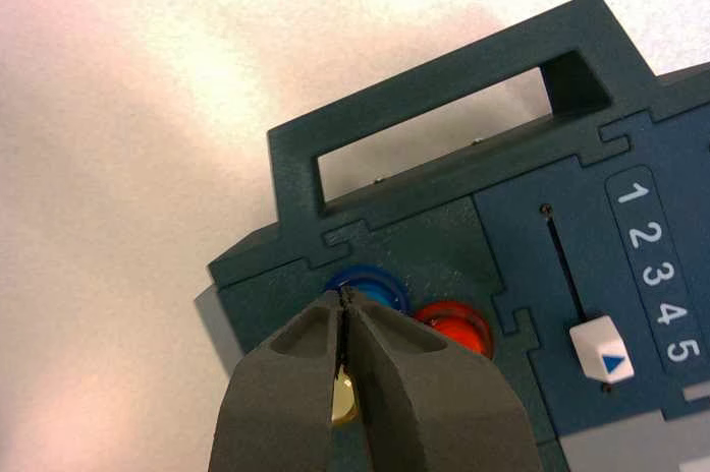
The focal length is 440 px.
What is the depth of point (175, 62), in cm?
24.0
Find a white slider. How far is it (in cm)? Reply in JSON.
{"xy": [602, 348], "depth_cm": 14.1}
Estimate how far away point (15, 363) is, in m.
0.28
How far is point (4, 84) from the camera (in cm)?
25.0
